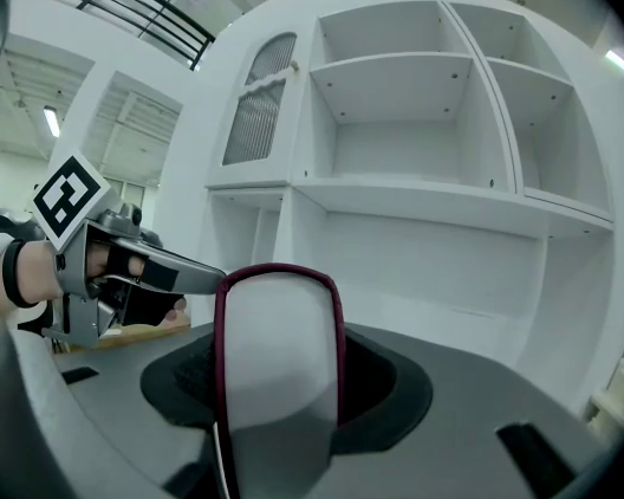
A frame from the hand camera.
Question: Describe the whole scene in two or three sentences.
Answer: A wide-angle view looks toward a large white cabinet with empty open shelves and a small arched door with ribbed panels. On the left, a person is operating a metal gripper with a black-and-white square marker on it. In the foreground, a pale, rounded object with a maroon rim stands in front of dark gripper parts and a grey surface.

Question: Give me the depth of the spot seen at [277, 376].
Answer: It's 8.3 cm away.

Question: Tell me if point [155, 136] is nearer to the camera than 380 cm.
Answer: yes

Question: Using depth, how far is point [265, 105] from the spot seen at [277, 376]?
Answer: They're about 54.2 cm apart.

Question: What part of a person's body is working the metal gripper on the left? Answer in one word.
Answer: Hand

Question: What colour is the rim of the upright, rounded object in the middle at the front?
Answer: Dark red or maroon

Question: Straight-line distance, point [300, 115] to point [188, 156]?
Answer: I'd say 118.2 cm.

